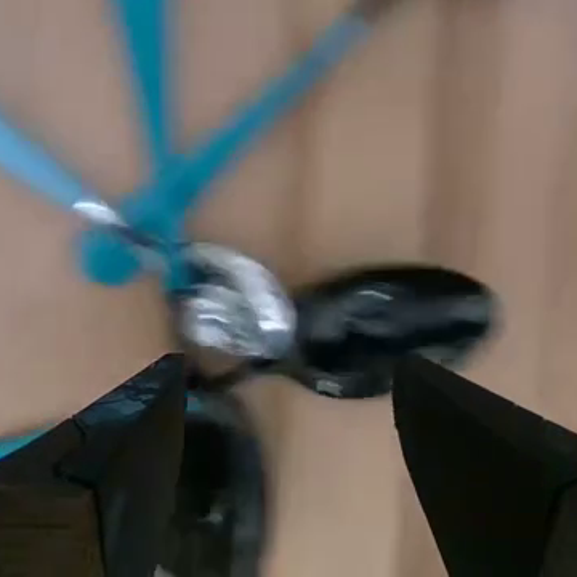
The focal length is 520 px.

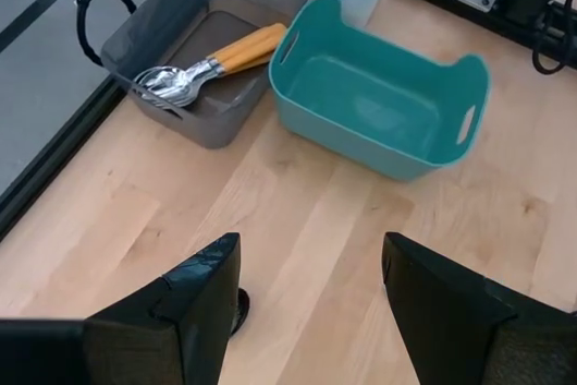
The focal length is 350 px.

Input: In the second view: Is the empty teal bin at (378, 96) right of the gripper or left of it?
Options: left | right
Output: right
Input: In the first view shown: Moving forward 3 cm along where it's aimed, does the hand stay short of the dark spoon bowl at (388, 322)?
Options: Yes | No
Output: Yes
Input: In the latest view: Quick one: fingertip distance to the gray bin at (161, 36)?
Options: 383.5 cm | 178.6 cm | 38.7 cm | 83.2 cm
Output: 38.7 cm
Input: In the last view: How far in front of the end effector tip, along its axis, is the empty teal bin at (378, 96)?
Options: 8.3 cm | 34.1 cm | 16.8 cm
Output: 34.1 cm
